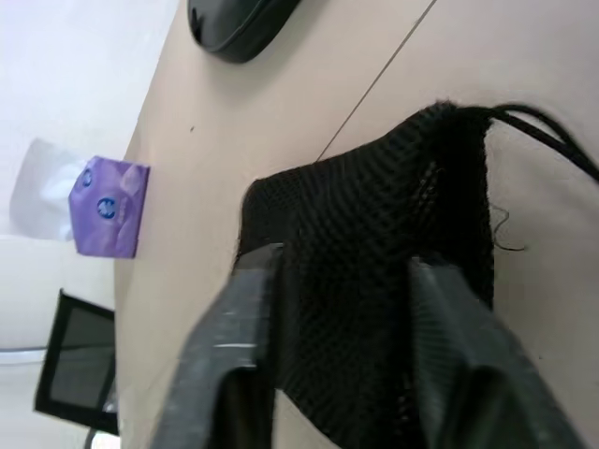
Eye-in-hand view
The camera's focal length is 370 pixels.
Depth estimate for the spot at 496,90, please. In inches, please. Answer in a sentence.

The estimated depth of the spot at 496,90 from the camera is 4.8 in.

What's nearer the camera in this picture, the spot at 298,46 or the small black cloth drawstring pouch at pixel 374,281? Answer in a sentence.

In this photo, of the spot at 298,46 and the small black cloth drawstring pouch at pixel 374,281, the one closer to the camera is the small black cloth drawstring pouch at pixel 374,281.

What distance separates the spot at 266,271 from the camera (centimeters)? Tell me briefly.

The depth of the spot at 266,271 is 7.9 cm.

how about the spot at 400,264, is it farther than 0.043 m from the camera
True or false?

true

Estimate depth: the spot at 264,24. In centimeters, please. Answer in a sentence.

The distance between the lens and the spot at 264,24 is 23.4 cm.

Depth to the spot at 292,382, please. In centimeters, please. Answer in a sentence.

From the lens, the spot at 292,382 is about 10.6 cm away.

